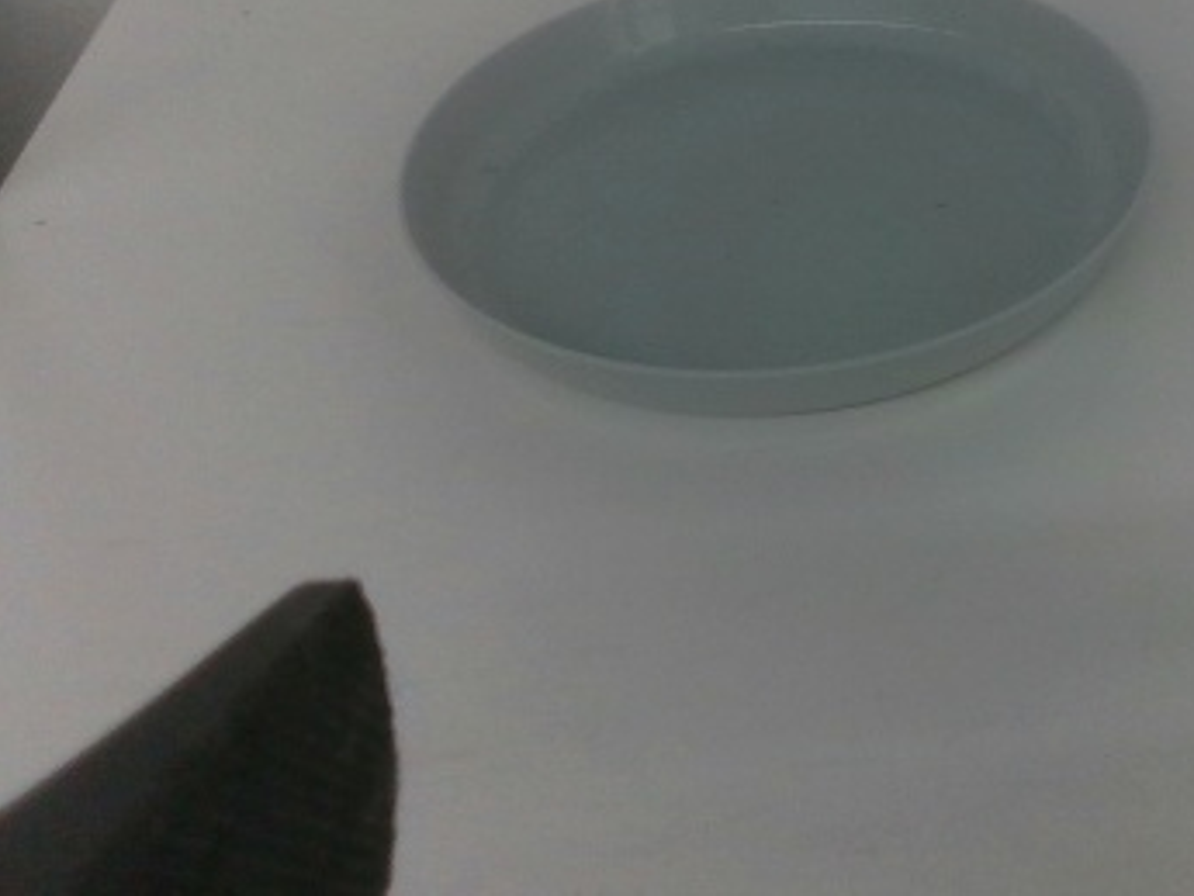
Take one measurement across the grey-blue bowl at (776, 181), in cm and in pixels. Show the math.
Physical size ≈ 18.1 cm
Edge pixels: (403, 190), (1136, 190)
Size in the image = 1136 - 403 = 733 px
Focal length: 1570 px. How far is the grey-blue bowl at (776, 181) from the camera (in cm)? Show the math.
Distance from the camera = focal length × physical size / size in the image = 1570 × 18.1 / 733 = 38.8 cm
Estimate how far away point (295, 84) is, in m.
0.472
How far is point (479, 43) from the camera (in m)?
0.487
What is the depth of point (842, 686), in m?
0.276
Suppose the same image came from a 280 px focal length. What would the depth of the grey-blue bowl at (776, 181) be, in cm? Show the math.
Distance from the camera = focal length × physical size / size in the image = 280 × 18.1 / 733 = 6.9 cm
